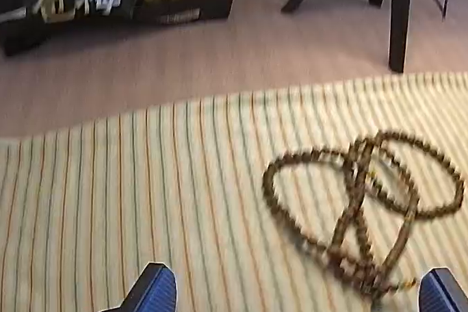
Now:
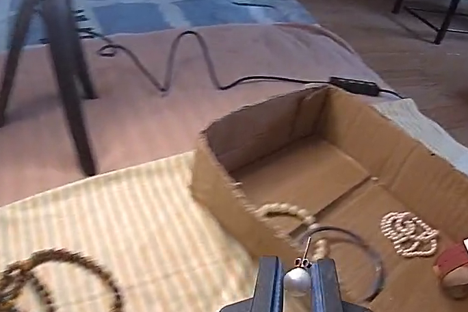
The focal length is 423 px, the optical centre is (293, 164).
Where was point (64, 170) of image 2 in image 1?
[376, 65]
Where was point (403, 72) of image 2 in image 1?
out of view
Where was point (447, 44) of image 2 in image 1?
out of view
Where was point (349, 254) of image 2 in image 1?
out of view
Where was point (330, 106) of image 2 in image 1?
out of view
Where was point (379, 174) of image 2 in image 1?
out of view
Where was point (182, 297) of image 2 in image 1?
out of view
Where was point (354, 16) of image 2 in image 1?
out of view
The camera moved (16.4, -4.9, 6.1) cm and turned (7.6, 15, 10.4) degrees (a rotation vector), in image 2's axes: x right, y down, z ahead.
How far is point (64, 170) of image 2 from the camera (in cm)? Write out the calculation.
Match in image 1: (376, 65)
Lens distortion: too large to triangulate
Estimated depth ≈ 33.2 cm
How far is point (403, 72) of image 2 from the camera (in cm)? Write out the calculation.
Match in image 1: out of view, so can't triangulate
Estimated depth ≈ 145.1 cm
